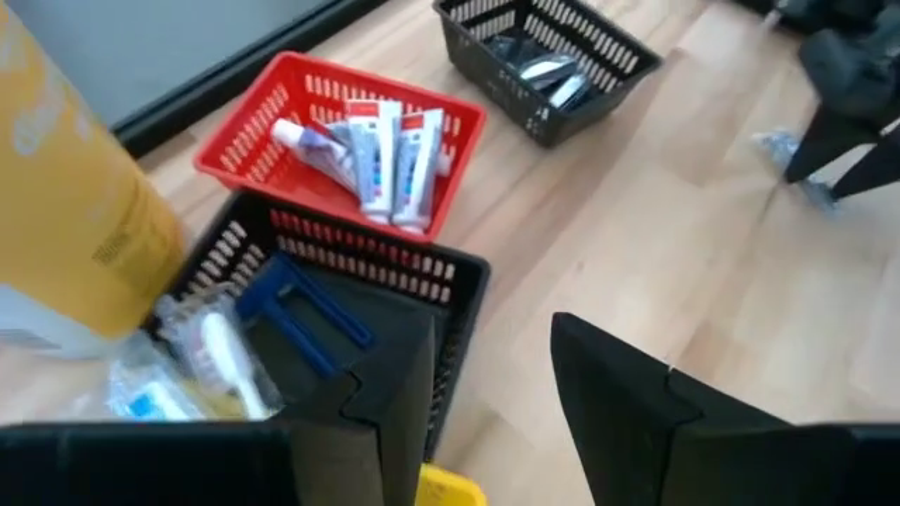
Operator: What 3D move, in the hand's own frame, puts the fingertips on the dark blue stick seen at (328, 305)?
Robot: Go 3.4 in left, 2.7 in down and 6.1 in forward.
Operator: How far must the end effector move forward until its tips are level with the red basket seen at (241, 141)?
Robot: 8.2 in or so.
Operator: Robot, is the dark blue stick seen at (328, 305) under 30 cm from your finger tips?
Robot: yes
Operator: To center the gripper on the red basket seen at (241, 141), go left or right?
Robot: left
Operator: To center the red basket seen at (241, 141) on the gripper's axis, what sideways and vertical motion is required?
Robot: The alignment correction needed for the red basket seen at (241, 141) in the gripper frame is 5.9 in left and 1.0 in up.
